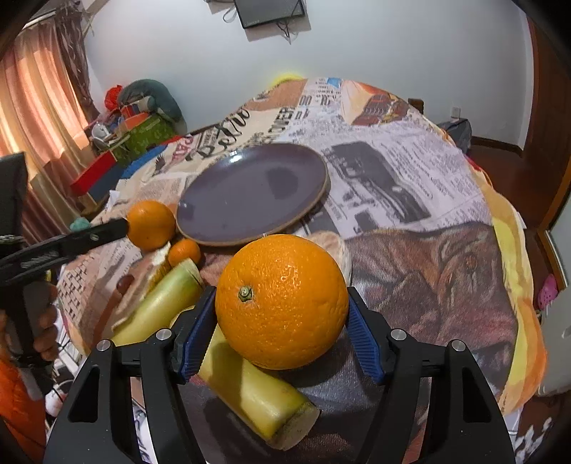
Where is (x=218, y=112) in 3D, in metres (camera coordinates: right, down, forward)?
(-0.465, -0.955, 1.455)

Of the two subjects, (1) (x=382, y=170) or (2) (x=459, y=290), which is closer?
(2) (x=459, y=290)

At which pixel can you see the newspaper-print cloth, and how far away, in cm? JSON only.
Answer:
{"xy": [410, 178], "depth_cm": 23.6}

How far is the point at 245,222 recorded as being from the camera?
0.773 feet

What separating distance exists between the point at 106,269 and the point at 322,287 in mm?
293

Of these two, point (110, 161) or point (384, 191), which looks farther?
point (110, 161)

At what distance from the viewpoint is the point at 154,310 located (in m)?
0.147

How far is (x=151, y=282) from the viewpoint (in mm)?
180

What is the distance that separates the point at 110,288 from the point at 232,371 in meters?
0.207

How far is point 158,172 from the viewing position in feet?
1.302

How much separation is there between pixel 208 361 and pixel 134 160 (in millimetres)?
1760

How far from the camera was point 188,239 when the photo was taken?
20.2cm

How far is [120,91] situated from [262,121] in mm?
1811

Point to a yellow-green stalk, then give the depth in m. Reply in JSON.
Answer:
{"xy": [257, 396], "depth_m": 0.093}

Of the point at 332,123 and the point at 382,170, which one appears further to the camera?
the point at 332,123

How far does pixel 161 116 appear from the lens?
1.387 meters

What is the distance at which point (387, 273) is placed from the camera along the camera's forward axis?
158mm

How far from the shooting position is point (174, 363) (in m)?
0.061

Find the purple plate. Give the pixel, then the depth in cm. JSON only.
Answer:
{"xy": [252, 195], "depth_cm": 27.0}

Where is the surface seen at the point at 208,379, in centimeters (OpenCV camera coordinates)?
(-4.2, 8.5, 10.8)
